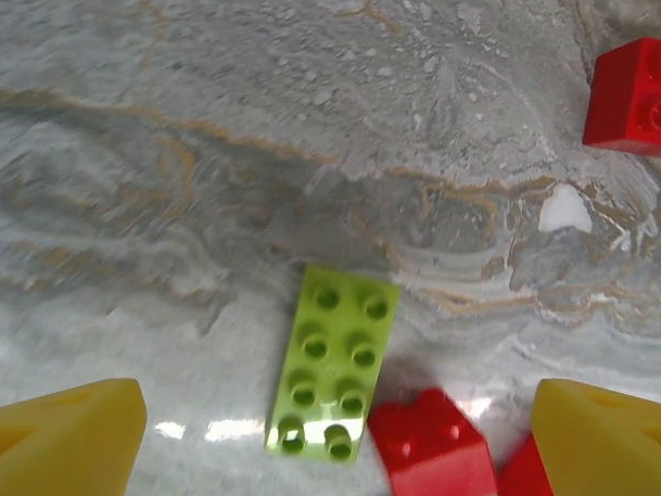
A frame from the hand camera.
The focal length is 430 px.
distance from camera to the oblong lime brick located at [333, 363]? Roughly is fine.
14 cm
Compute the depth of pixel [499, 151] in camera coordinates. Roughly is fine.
15 cm
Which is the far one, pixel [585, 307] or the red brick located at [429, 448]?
pixel [585, 307]
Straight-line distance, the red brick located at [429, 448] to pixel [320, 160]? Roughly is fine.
10 cm
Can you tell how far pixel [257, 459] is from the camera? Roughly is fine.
15 cm
